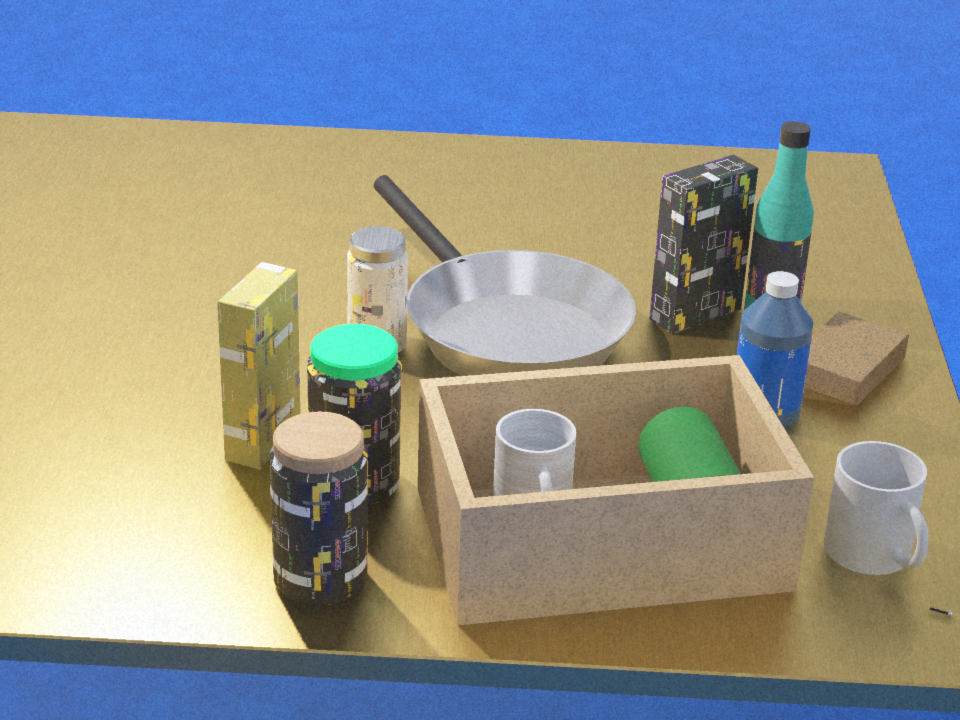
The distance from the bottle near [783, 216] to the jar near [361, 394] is 0.54 m.
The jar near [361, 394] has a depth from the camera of 1.62 m.
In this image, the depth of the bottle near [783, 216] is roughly 1.91 m.
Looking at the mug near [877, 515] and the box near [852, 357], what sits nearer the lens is the mug.
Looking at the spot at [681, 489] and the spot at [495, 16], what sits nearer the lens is the spot at [681, 489].
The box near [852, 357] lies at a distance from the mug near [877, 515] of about 0.33 m.
